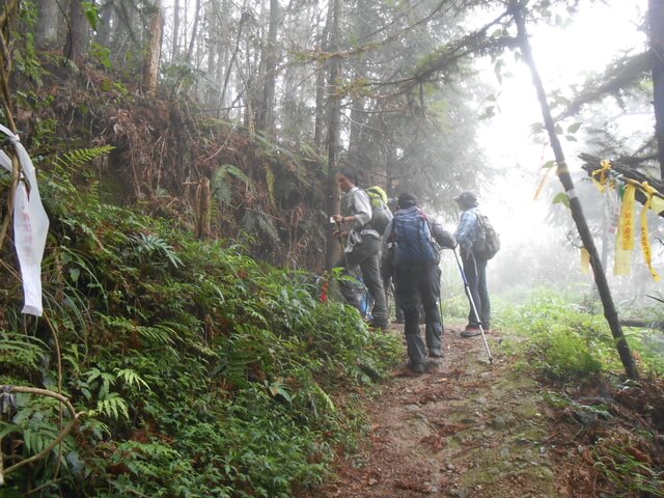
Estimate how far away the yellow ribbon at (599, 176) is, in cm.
462.9
